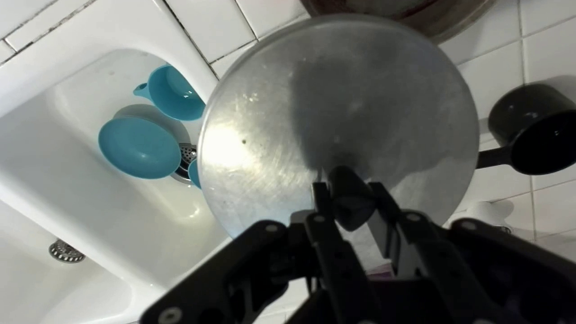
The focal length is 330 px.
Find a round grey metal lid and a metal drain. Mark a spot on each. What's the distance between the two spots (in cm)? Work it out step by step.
Round grey metal lid: pixel (344, 92), depth: about 15.5 cm
Metal drain: pixel (65, 253), depth: about 83.7 cm
Difference in the image plane: about 65.1 cm
Depth difference = 83.7 - 15.5 = 68.2 cm
Distance = sqrt(difference in the image plane^2 + depth difference^2) = sqrt(65.1^2 + 68.2^2) = 94.3 cm
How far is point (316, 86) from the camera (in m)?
0.15
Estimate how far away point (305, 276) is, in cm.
12.5
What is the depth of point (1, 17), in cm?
31.0
